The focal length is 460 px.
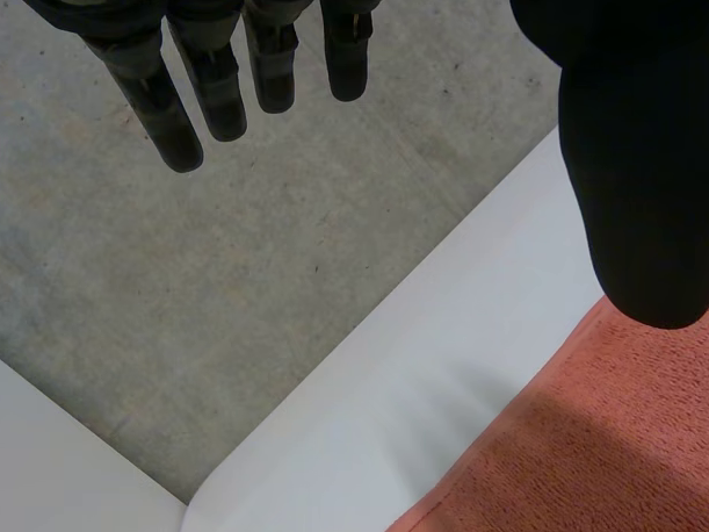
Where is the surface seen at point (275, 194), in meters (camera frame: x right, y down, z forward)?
(-0.107, -0.097, 0.619)

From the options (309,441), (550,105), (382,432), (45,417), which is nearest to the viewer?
(382,432)

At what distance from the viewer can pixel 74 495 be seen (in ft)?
1.597

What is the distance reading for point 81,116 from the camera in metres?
0.567

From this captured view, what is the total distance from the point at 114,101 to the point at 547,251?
537 millimetres

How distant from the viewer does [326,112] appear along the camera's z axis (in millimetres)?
622

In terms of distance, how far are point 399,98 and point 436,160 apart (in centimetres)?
10.2

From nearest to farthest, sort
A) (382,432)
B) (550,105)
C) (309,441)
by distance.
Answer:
(382,432)
(309,441)
(550,105)

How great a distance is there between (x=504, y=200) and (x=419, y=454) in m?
0.386

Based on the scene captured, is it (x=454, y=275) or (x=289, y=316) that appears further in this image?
(x=289, y=316)

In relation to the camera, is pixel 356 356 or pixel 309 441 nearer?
pixel 309 441

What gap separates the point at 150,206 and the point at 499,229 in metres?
0.439

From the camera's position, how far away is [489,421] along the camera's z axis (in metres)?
0.287

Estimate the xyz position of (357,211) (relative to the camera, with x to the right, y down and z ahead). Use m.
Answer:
(0.005, -0.076, 0.643)

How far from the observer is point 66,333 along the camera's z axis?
1.928ft

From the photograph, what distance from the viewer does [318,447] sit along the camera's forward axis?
44.1 cm

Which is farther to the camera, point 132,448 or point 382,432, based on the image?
point 132,448

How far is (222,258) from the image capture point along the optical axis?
614 mm

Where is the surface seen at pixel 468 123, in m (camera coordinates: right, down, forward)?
(0.166, -0.207, 0.660)

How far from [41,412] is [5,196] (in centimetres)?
26.7

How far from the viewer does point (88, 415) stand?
0.602 m

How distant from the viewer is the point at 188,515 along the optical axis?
0.580 metres

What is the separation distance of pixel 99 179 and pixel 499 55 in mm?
575
